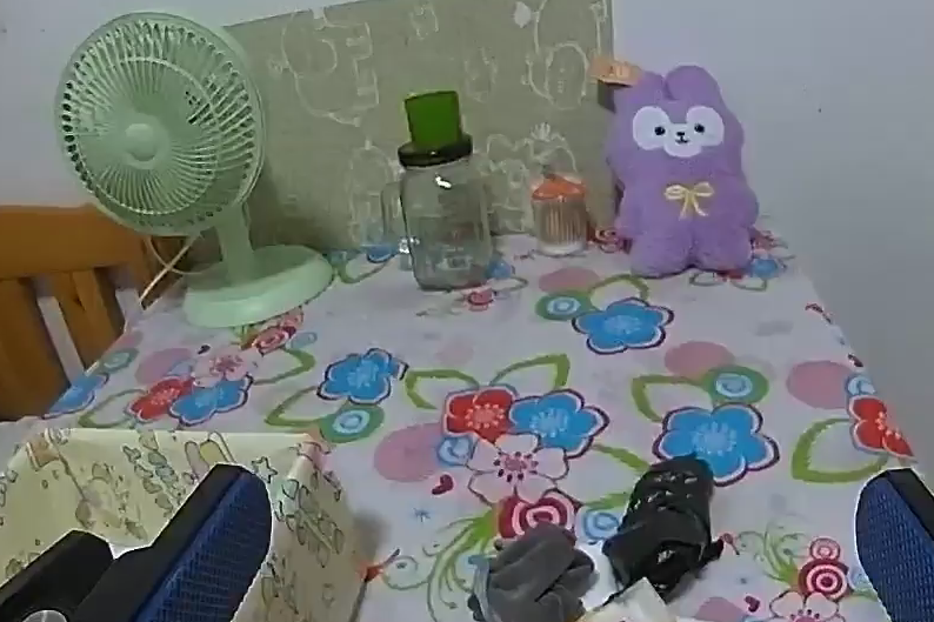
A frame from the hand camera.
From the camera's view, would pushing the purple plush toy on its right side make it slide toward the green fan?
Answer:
Yes
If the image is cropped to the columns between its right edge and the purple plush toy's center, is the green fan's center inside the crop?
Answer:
No
